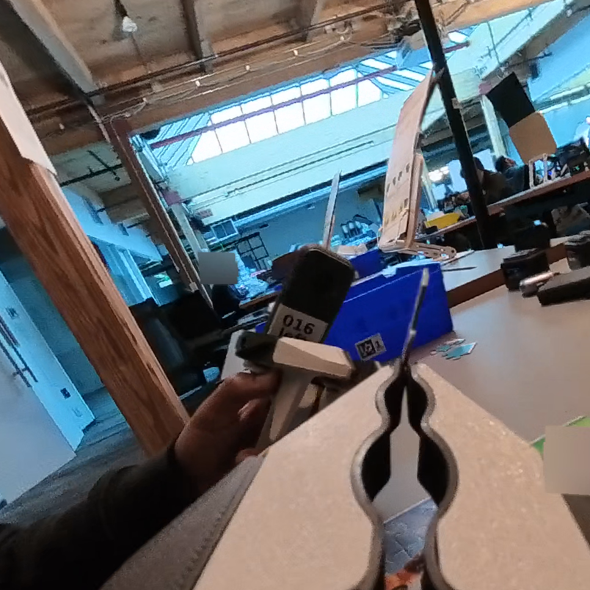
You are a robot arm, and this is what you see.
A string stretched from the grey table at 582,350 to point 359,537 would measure 45.0 centimetres.
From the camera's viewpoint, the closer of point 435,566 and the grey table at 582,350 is point 435,566.
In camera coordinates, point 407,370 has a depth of 12.9 centimetres.
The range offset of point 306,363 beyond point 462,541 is 19.2 centimetres.
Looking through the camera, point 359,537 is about 7.1 centimetres away.
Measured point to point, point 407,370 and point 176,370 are 303.9 centimetres apart.
